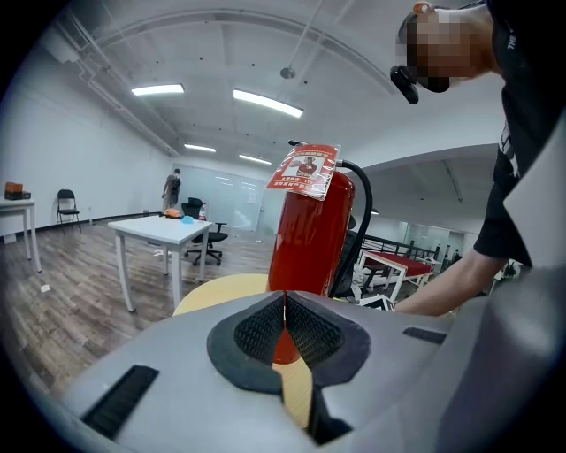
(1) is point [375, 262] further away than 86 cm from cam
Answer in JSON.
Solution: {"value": true}
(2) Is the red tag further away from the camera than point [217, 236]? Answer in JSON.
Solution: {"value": false}
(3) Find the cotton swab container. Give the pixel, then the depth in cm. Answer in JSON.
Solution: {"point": null, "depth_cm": null}
